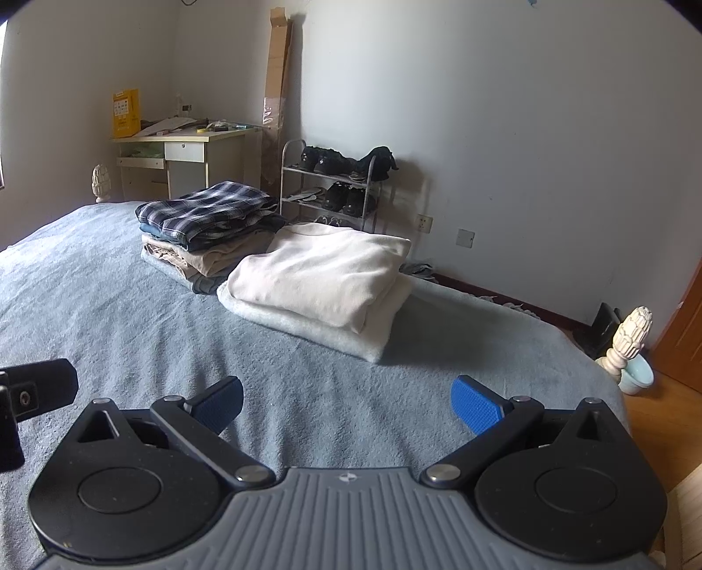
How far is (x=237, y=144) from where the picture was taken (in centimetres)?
138.3

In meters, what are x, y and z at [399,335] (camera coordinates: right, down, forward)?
(0.086, 0.054, 0.548)

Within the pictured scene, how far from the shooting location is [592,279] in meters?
1.345

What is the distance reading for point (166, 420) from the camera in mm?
75

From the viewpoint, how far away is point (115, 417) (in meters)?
0.070

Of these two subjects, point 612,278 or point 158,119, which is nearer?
point 612,278

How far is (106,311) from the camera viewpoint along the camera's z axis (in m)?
0.480

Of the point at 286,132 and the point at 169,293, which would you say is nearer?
the point at 169,293

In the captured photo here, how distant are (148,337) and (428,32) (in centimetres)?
152.5

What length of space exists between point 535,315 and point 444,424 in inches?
56.27

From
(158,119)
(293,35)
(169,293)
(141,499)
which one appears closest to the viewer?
(141,499)

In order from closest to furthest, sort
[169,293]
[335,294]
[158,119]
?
[335,294], [169,293], [158,119]

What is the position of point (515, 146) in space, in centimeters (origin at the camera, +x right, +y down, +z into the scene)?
(73.9, -69.3, 120.0)

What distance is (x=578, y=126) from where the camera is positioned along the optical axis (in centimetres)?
103.9

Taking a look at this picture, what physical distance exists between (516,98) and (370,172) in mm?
750

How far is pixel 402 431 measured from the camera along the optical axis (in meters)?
0.391

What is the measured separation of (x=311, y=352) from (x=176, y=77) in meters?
1.965

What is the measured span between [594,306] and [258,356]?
1.722 meters

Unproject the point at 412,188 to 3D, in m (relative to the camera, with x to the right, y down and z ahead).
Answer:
(0.300, -0.541, 1.465)

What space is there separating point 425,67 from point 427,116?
0.787ft

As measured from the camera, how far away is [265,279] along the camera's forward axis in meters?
0.466

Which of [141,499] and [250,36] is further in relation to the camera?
[250,36]

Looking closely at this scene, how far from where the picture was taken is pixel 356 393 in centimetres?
43.2
